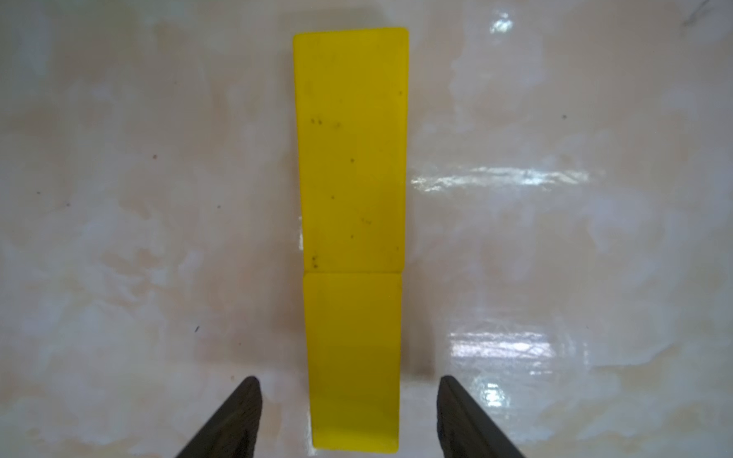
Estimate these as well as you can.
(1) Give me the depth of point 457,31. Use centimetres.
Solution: 8.5 cm
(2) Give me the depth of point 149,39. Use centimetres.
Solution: 8.8 cm
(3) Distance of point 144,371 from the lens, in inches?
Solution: 4.3 in
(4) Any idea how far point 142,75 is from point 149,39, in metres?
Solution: 0.011 m
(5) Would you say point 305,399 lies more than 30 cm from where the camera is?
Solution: no
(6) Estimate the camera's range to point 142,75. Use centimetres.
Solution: 8.9 cm
